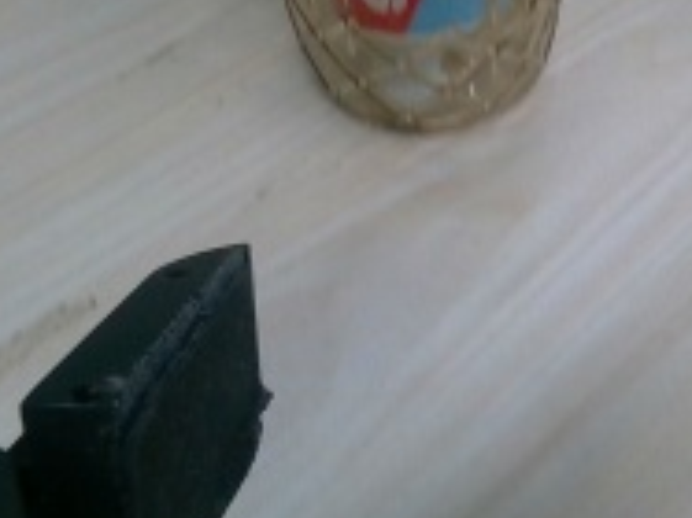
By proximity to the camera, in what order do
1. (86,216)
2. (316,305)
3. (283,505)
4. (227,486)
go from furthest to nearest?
(86,216) → (316,305) → (283,505) → (227,486)

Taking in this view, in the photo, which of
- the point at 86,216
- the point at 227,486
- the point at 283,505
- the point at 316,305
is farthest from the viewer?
the point at 86,216

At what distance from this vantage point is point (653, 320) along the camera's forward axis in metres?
0.182

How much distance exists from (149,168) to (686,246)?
140 mm

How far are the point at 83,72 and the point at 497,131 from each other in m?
0.119

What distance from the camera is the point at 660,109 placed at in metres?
0.210

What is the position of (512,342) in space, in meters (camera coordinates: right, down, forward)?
(0.039, 0.019, 0.184)

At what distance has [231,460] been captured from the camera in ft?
0.301

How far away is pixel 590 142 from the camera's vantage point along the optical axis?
20.8cm

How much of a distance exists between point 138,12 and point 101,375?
199 millimetres

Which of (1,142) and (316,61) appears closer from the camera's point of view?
(316,61)

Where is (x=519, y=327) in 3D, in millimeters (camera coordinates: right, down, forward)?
(41, 16, 185)

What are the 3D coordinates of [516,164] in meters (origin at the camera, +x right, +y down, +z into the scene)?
(0.045, -0.025, 0.207)

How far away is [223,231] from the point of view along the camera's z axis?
0.683 ft

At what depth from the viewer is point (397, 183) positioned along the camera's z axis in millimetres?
209

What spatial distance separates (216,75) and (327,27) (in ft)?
0.183

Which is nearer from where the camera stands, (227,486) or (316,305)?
(227,486)

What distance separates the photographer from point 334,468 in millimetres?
176

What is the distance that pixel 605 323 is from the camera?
0.600 ft

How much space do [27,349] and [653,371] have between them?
0.474 feet

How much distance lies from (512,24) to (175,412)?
0.144 m

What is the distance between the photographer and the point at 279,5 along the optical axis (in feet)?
0.800
